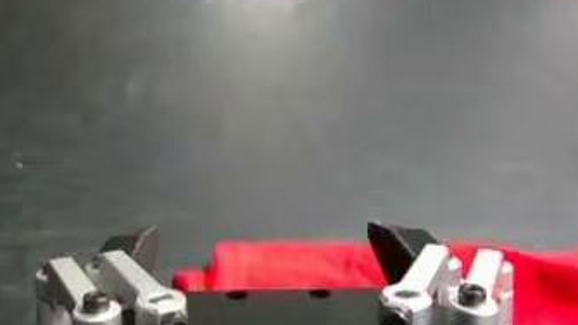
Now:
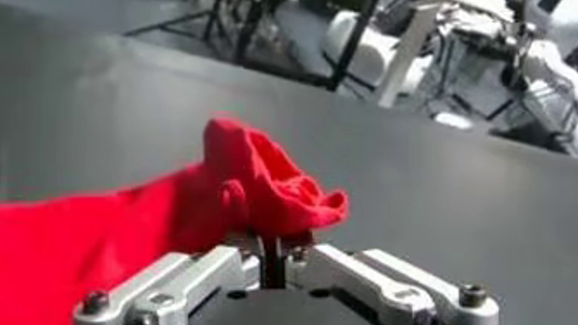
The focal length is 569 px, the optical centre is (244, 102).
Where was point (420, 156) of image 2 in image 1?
out of view
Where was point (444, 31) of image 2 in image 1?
out of view
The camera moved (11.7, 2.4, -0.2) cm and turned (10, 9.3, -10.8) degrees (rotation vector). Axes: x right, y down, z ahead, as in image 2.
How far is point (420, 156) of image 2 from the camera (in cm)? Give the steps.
In image 1: out of view, so can't triangulate
Estimated depth ~ 60.8 cm
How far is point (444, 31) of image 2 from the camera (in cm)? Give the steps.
In image 1: out of view, so can't triangulate
Estimated depth ~ 212.6 cm
